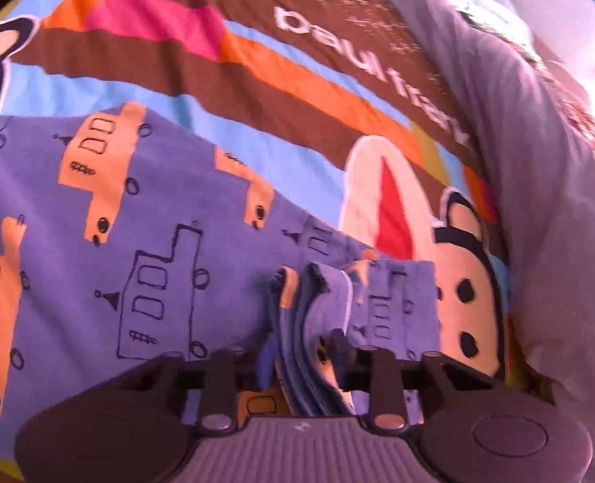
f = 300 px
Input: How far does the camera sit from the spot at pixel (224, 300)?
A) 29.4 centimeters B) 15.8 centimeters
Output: B
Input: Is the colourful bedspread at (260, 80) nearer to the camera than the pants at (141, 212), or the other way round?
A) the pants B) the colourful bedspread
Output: A
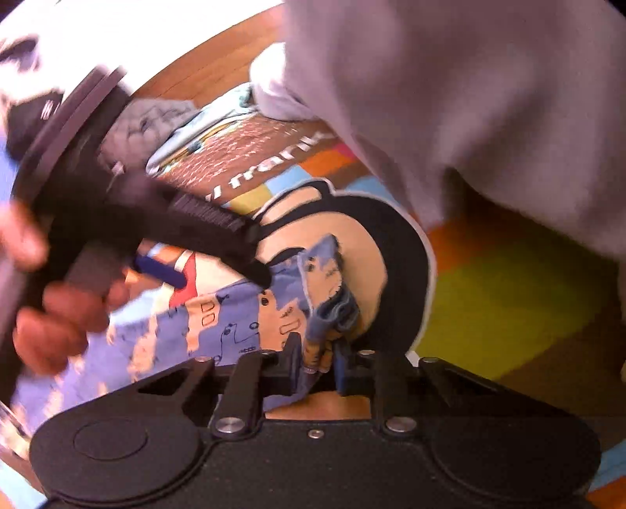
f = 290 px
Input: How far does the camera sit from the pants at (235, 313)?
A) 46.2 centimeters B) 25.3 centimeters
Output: B
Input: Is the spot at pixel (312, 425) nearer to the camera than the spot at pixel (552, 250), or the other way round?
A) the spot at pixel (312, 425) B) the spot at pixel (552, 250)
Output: A
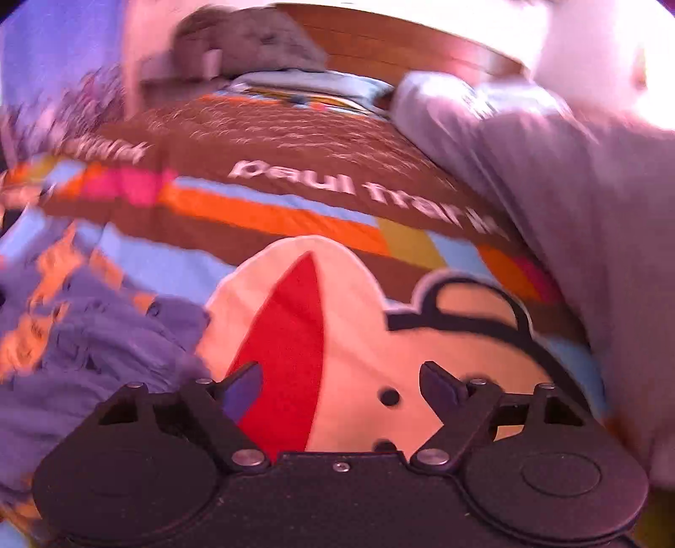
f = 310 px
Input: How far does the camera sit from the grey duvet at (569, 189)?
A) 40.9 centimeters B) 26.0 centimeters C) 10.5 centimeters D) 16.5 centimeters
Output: B
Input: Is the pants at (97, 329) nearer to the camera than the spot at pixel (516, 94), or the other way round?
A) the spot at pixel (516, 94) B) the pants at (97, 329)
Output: B
